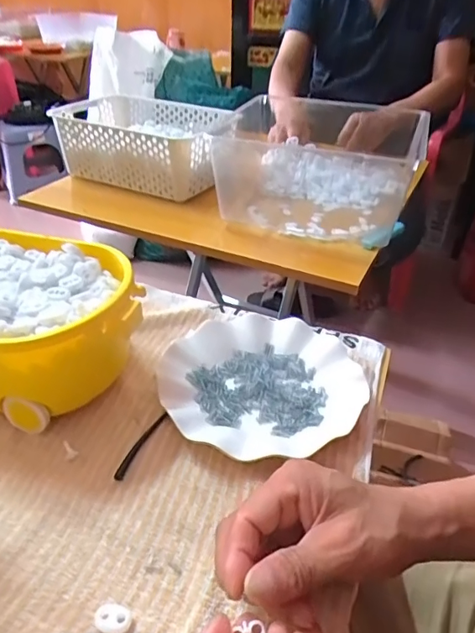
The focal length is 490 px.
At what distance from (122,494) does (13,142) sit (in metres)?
1.949

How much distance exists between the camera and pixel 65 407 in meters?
0.421

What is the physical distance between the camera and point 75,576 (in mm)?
328

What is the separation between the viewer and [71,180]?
90.6 cm

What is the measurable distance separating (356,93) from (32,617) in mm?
1527

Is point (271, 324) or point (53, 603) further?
point (271, 324)

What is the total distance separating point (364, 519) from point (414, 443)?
84.6 cm

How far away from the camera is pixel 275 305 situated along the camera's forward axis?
146.1cm

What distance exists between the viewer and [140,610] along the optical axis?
1.020 feet

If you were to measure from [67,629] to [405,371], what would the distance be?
1061 mm

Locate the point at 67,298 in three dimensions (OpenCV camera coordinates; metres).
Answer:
(-0.148, -0.016, 0.431)

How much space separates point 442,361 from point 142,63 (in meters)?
1.175

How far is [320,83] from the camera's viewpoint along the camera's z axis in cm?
133.0

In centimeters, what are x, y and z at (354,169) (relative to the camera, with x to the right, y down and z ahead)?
(21.4, -26.9, 90.1)

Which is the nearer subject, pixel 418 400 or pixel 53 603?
pixel 53 603

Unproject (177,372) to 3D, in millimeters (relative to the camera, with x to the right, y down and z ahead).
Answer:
(-57, 53, 468)

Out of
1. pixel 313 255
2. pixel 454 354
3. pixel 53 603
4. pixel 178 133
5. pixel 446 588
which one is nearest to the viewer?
pixel 53 603

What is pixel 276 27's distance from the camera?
1.536 meters

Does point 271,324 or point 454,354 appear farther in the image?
point 454,354

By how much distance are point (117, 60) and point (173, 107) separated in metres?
0.569

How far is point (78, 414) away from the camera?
43.7 cm

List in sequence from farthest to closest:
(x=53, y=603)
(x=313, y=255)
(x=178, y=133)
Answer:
(x=178, y=133) → (x=313, y=255) → (x=53, y=603)

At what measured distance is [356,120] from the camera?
102.2 cm
